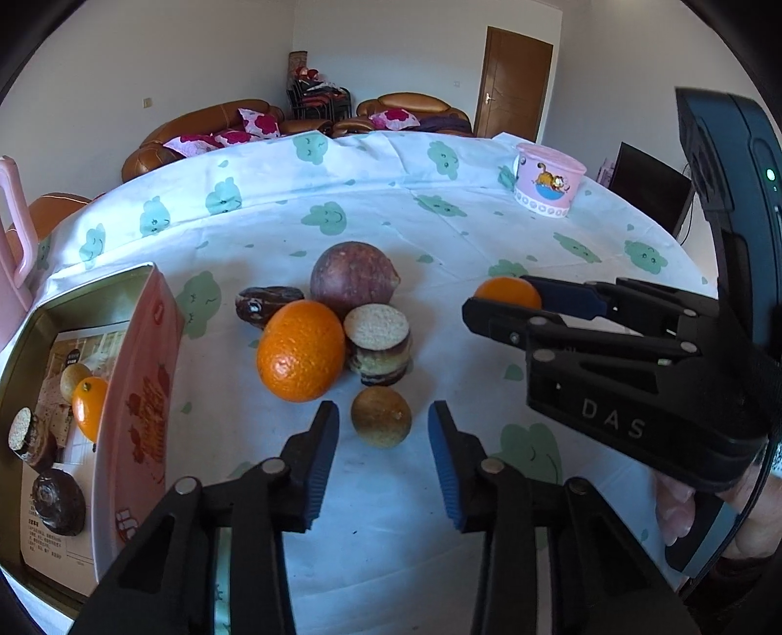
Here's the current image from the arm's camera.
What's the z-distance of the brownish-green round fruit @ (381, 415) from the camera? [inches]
4.3 inches
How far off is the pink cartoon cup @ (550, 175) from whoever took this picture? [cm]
29.4 centimetres
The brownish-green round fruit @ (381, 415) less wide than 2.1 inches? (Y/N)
Y
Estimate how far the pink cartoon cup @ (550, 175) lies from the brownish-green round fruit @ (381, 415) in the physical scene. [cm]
36.4 centimetres
